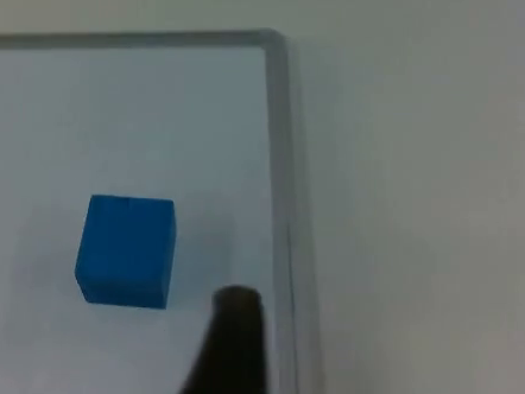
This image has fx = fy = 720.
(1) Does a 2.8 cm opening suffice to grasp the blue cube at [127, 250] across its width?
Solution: No
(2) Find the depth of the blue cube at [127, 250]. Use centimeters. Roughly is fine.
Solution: 40 cm
